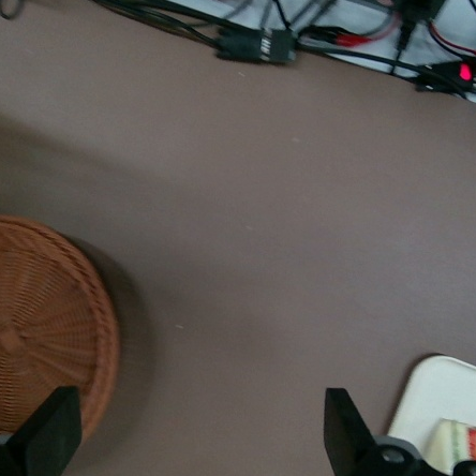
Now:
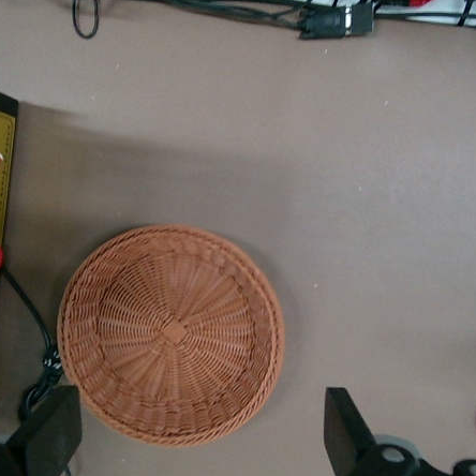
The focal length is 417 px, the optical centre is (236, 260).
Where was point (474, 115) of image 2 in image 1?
[392, 172]
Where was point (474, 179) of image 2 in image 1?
[381, 244]
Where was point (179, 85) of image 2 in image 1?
[85, 81]
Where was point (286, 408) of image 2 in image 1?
[118, 464]
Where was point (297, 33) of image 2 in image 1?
[214, 51]
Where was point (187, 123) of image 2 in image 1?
[83, 121]
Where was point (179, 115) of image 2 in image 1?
[77, 111]
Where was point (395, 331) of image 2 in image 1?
[259, 403]
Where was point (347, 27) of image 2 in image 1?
[265, 52]
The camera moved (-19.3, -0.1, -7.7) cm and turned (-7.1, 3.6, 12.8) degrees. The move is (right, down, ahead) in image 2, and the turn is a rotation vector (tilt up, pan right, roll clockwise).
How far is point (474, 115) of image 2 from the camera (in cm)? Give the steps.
Match in image 1: (392, 172)
Lens distortion: small
Corrected for the turn = (392, 172) rotated by (7.1, -3.6, -12.8) degrees = (339, 88)
Parallax in x = 339 − 474 = -135 px
Pixels from centre = 339 − 236 = 103 px
Depth = (focal length × move right − pixels from centre × move ahead) / parallax = (417 × (-19.3) − 103 × (-7.7)) / (-135) = (-8048.1 − (-793.1)) / (-135) = -7255 / (-135) = 53.7 cm
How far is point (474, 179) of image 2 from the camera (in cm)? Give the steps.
Match in image 1: (381, 244)
Lens distortion: small
Corrected for the turn = (381, 244) rotated by (7.1, -3.6, -12.8) degrees = (342, 164)
Parallax in x = 342 − 474 = -132 px
Pixels from centre = 342 − 236 = 106 px
Depth = (focal length × move right − pixels from centre × move ahead) / parallax = (417 × (-19.3) − 106 × (-7.7)) / (-132) = (-8048.1 − (-816.2)) / (-132) = -7231.9 / (-132) = 54.8 cm
